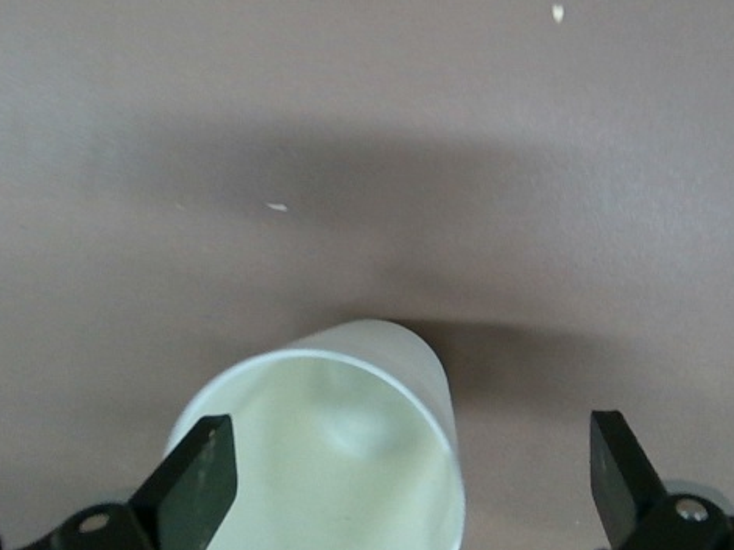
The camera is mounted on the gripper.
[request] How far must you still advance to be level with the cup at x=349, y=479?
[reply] 4.3 cm
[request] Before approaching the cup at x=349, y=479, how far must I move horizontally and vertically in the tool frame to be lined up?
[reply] 2.5 cm left, 4.3 cm down
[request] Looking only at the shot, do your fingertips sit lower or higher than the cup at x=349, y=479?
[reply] higher
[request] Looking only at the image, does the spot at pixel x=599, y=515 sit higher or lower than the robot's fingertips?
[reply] lower
